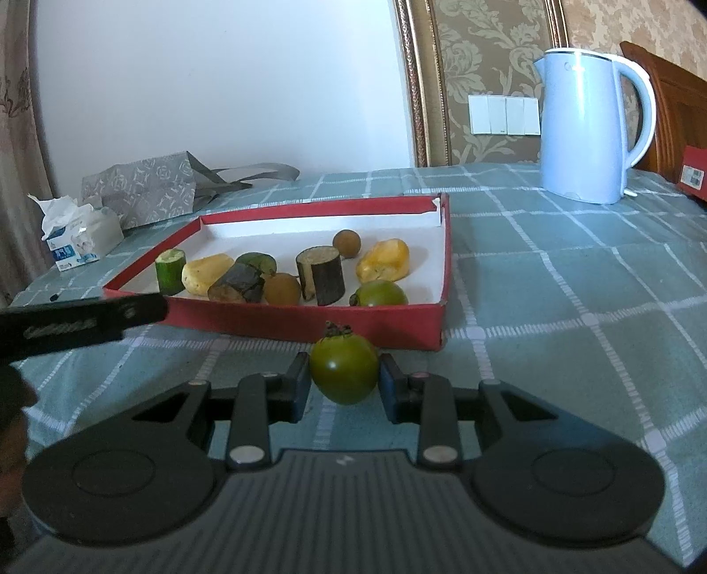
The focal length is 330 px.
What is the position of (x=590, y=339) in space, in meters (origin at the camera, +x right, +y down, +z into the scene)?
(0.164, 0.040, 0.172)

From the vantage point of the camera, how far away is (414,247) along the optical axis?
0.307 meters

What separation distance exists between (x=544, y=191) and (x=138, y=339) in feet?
1.834

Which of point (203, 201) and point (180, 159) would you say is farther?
point (203, 201)

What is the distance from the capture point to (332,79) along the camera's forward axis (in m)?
0.684

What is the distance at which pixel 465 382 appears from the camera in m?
0.170

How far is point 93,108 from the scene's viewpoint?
28.37 inches

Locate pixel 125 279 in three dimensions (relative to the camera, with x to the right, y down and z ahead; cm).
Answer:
(-23.4, -0.1, 30.0)

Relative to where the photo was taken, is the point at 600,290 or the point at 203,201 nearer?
the point at 600,290

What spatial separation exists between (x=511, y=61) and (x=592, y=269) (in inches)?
22.82

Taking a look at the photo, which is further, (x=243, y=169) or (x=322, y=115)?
(x=322, y=115)

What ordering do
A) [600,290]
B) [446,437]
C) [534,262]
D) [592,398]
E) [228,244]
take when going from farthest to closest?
1. [228,244]
2. [534,262]
3. [600,290]
4. [592,398]
5. [446,437]

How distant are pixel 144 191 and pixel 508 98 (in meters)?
0.784

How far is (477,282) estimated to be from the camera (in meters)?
0.253

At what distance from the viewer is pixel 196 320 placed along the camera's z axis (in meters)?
0.237

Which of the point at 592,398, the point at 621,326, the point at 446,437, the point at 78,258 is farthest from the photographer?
the point at 78,258

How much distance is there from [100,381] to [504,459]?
0.276 m

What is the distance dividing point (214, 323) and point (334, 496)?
0.683 feet

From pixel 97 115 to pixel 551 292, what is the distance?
1203 millimetres

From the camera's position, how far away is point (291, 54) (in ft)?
2.150

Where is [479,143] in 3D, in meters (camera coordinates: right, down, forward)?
(0.302, -0.304, 0.647)

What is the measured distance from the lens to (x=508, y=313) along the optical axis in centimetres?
21.3

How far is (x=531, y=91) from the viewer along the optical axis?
566 millimetres
